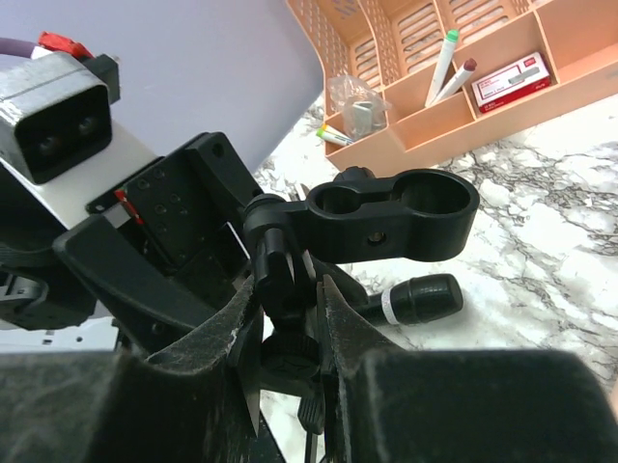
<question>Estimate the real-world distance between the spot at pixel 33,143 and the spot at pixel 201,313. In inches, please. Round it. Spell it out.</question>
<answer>four inches</answer>
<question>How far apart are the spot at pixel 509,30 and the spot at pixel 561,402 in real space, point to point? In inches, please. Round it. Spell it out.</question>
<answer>seventeen inches</answer>
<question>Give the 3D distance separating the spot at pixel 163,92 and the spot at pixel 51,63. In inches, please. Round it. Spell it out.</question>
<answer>nineteen inches</answer>
